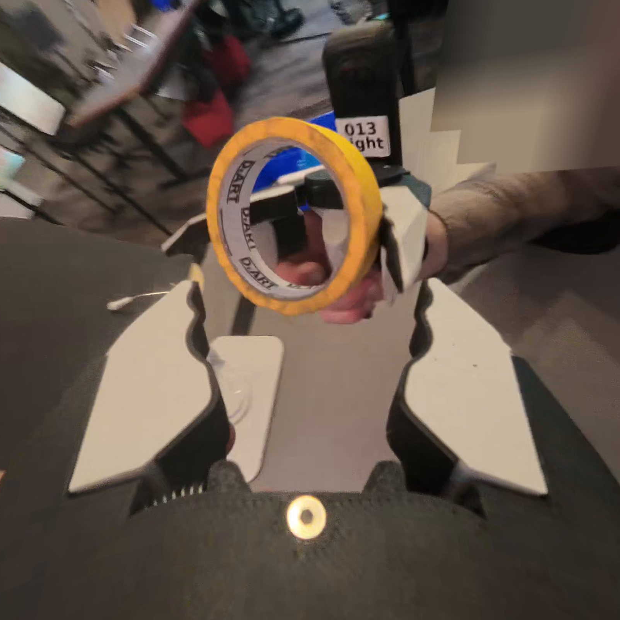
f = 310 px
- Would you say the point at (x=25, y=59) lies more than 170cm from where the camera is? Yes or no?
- yes
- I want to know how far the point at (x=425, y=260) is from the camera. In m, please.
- The depth is 0.271m.
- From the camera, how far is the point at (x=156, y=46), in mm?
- The depth is 1989mm.
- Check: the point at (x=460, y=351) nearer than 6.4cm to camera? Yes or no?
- no
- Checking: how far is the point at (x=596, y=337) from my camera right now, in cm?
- I'd say 35.3cm.
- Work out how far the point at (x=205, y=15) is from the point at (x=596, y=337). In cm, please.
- Straight line: 389.4cm.
